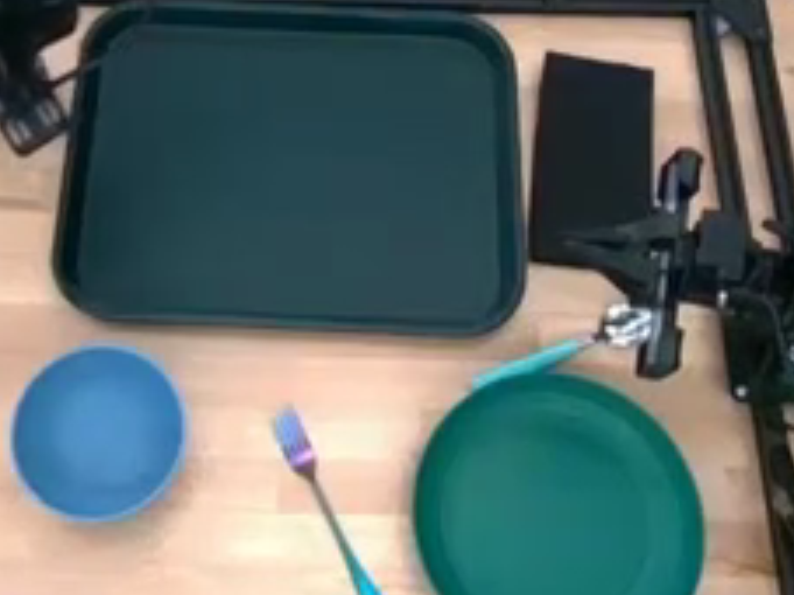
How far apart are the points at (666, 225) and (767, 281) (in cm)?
8.5
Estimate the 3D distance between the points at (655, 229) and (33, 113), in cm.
51.7
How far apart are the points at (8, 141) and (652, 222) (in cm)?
53.1
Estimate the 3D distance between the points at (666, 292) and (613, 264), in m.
0.047
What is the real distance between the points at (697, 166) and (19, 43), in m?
0.555
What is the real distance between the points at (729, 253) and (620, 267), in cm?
9.1
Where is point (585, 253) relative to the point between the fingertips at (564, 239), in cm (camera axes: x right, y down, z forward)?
1.3, 1.0, -1.3
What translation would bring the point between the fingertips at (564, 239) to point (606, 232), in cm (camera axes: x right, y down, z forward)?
3.1, -0.6, -1.0
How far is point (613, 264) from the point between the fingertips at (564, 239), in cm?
4.3
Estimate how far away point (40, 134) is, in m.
0.945
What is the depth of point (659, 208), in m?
0.873
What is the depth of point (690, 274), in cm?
85.5
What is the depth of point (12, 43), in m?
0.910
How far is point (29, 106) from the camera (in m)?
0.948
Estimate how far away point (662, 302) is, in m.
0.873
